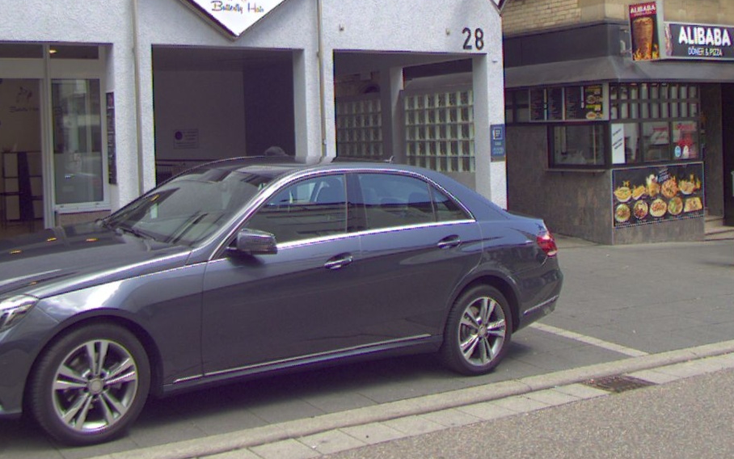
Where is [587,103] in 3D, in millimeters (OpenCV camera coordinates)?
(3591, -2040, 13737)

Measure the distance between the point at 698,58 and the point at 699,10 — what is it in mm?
1312

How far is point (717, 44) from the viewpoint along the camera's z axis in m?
15.5

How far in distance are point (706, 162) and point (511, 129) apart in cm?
412

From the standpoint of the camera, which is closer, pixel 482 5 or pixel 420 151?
pixel 482 5

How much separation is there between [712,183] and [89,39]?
41.6 feet

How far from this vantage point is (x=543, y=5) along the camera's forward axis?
562 inches

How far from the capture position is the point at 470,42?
1166 cm

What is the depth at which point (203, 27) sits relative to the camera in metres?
9.02

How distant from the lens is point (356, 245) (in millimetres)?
5216

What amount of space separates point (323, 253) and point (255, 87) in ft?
41.4

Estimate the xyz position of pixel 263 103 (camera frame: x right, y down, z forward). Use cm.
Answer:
(-223, -261, 1693)

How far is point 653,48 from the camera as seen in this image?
13181mm

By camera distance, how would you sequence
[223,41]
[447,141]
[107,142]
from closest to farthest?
1. [107,142]
2. [223,41]
3. [447,141]

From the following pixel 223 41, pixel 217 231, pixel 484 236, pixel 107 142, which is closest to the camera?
pixel 217 231

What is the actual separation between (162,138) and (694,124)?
10.7m

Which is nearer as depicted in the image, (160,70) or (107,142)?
(107,142)

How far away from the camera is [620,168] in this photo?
13.9 meters

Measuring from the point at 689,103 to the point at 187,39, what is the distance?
9.98 m

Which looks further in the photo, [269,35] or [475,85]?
[475,85]

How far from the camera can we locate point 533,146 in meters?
14.8

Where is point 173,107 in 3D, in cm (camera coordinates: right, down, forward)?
(-419, -251, 1672)

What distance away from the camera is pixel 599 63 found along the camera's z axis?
13.3 meters
